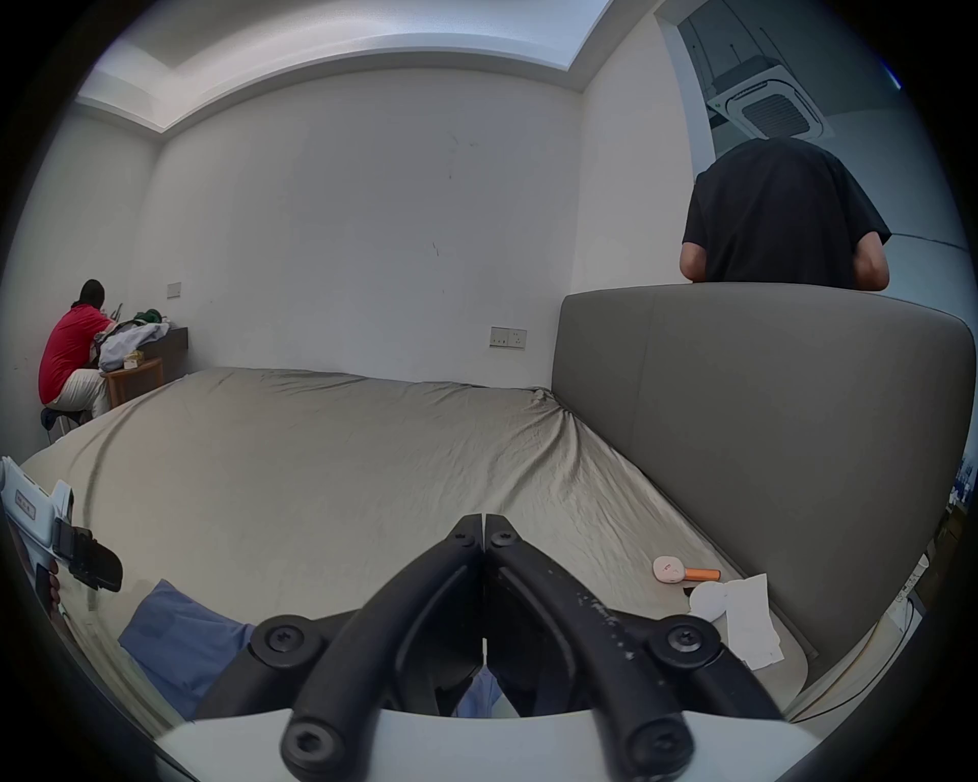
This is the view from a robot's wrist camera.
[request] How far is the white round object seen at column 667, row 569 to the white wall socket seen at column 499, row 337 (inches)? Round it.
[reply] 48 in
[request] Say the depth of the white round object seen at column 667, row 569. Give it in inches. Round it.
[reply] 14 in
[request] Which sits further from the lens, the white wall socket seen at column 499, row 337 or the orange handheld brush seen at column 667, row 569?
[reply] the white wall socket
